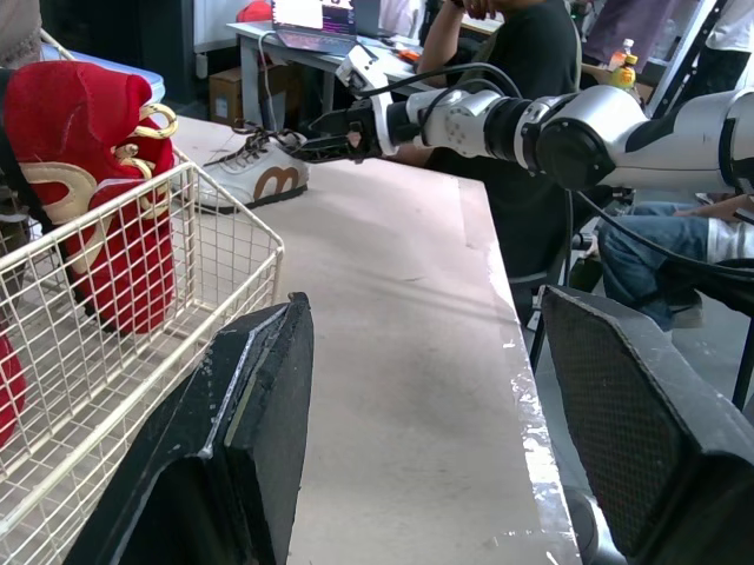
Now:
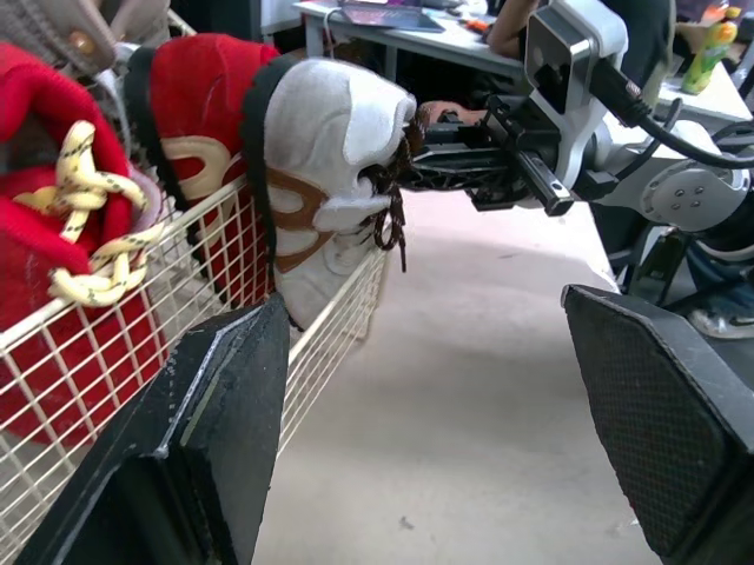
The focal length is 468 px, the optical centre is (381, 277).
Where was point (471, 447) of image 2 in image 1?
[358, 469]
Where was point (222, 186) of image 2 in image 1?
[89, 210]
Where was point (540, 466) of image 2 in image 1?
[424, 485]
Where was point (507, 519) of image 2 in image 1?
[386, 539]
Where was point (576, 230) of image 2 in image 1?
[481, 254]
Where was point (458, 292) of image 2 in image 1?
[361, 315]
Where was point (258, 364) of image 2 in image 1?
on the gripper
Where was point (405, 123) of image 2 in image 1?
moved
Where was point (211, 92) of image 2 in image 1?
[72, 119]
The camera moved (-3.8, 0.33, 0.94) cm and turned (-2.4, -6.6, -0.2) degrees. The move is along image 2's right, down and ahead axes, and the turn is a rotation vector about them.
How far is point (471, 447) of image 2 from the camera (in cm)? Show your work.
Same point in image 1: (358, 469)
Lens distortion: small
With the camera's turn undone = (358, 469) rotated by (2.4, 6.6, 0.2) degrees = (411, 447)
Parallax in x = 411 − 471 = -60 px
Pixels from centre = 411 − 381 = 30 px
Depth = (focal length × move right − pixels from centre × move ahead) / parallax = (468 × (-3.8) − 30 × 0.94) / (-60) = (-1778.4 − 28.2) / (-60) = -1806.6 / (-60) = 30.1 cm
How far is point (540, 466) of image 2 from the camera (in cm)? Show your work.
Same point in image 1: (424, 485)
Lens distortion: small
With the camera's turn undone = (424, 485) rotated by (2.4, 6.6, 0.2) degrees = (477, 465)
Parallax in x = 477 − 540 = -63 px
Pixels from centre = 477 − 381 = 96 px
Depth = (focal length × move right − pixels from centre × move ahead) / parallax = (468 × (-3.8) − 96 × 0.94) / (-63) = (-1778.4 − 90.24) / (-63) = -1868.64 / (-63) = 29.7 cm
